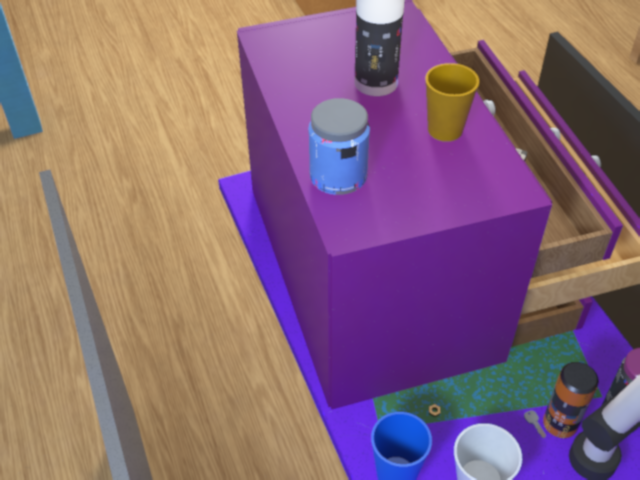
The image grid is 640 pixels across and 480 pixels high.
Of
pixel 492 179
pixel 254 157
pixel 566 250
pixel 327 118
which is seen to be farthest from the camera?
pixel 254 157

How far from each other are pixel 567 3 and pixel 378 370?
251.5cm

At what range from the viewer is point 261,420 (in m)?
2.050

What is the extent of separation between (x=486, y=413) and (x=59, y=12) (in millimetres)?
2657

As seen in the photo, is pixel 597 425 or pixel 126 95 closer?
pixel 597 425

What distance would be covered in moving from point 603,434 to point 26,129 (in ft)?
7.313

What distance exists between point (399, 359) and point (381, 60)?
1.427 feet

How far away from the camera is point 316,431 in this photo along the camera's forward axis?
202.8cm

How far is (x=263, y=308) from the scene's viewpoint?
228.2 centimetres

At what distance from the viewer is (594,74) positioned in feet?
5.226

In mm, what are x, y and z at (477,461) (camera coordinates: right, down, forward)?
(231, 324, 1205)

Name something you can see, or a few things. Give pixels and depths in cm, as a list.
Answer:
- jar [339,146]: 100.0 cm
- cup [448,107]: 108.0 cm

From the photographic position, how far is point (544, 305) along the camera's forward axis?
4.150 feet

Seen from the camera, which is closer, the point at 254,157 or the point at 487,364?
the point at 487,364

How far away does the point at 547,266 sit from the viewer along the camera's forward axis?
118.8cm

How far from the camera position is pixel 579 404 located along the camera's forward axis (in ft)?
3.788

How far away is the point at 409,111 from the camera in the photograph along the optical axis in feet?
3.865

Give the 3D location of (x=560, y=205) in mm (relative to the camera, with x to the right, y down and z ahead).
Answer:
(377, -54, 1288)
